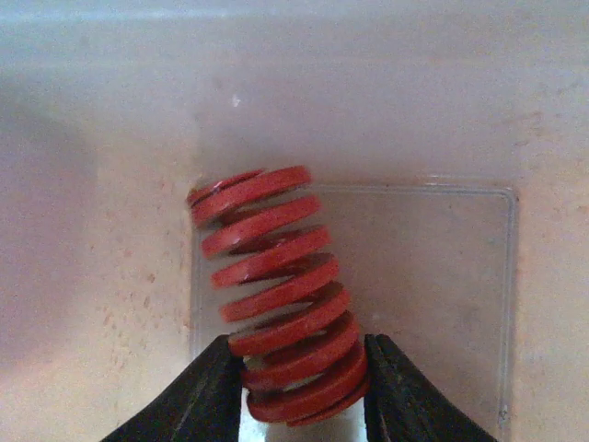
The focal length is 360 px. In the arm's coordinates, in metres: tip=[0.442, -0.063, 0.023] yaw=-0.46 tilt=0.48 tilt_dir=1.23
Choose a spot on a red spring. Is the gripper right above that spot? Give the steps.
Red spring: pixel (309, 377)
Where the gripper would land: (303, 351)
Gap right in the image ≈ 0.003 m
Gap up in the image ≈ 0.000 m
Image right, in the arm's axes = (cos(yaw), sin(yaw)) = (cos(-0.46), sin(-0.46)) = (0.896, -0.444)
Image up, in the arm's axes = (-sin(yaw), cos(yaw)) = (0.444, 0.896)
Move = gap right × image right + gap up × image up = 0.003 × (0.896, -0.444) + 0.000 × (0.444, 0.896) = (0.003, -0.001) m
Goal = tip + move = (0.442, -0.063) + (0.003, -0.001) = (0.445, -0.064) m
Length of the move = √(0.003² + (-0.001)²) = 0.003 m
Lined up (within 0.02 m)? 0.003 < 0.02, so yes
